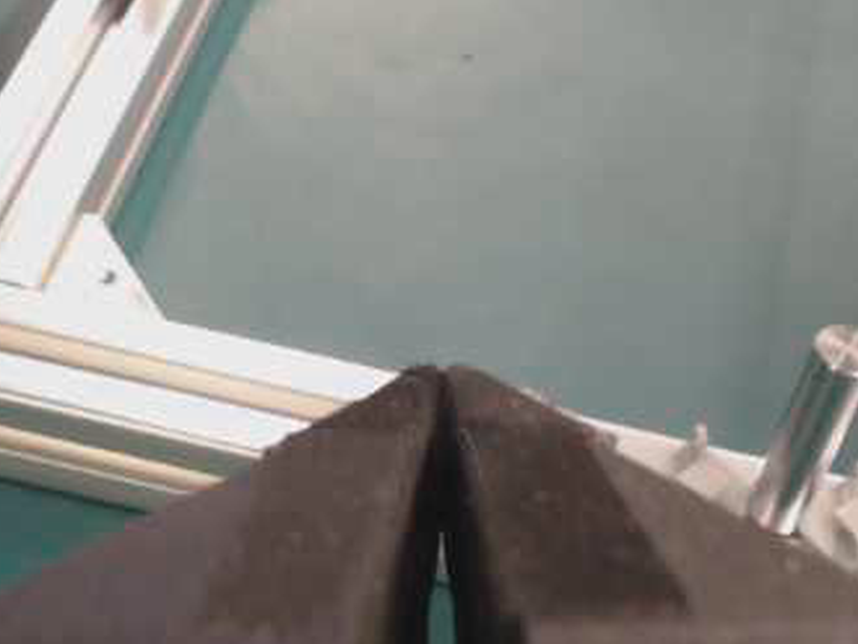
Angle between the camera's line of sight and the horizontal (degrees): 47
